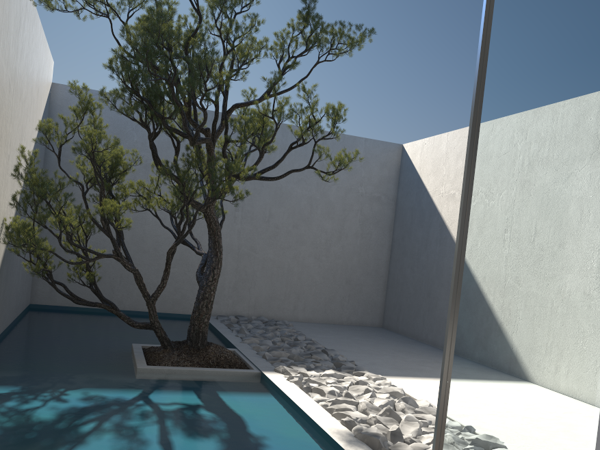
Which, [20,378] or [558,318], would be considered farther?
[20,378]

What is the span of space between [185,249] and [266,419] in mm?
4601

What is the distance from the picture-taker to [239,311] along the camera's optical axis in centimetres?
833

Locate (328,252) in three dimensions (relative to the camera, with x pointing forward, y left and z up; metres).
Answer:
(8.72, -0.40, -0.39)

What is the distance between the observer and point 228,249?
8287 mm

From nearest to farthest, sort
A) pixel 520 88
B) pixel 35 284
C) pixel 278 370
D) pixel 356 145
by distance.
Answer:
pixel 520 88
pixel 278 370
pixel 35 284
pixel 356 145

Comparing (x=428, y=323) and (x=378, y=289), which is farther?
(x=378, y=289)

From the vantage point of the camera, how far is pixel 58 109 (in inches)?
301

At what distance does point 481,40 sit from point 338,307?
642 cm

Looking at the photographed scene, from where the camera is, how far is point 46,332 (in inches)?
236

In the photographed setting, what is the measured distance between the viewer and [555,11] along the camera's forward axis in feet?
9.26

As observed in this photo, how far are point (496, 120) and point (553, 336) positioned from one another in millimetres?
1058

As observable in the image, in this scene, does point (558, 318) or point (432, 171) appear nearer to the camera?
point (558, 318)

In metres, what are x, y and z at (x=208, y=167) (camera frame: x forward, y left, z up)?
(5.14, 0.77, 0.48)

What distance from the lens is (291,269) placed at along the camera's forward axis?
8562 mm

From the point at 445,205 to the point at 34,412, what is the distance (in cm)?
559

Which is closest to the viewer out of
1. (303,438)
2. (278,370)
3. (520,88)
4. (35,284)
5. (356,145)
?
(520,88)

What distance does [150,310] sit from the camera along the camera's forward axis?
5.09 meters

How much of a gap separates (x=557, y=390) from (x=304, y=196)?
6.02 meters

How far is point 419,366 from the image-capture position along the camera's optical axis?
6029 mm

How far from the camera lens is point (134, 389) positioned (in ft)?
13.8

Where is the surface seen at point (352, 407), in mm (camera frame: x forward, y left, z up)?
(4022, -356, -1238)

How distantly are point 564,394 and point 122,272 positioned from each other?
6.16 m
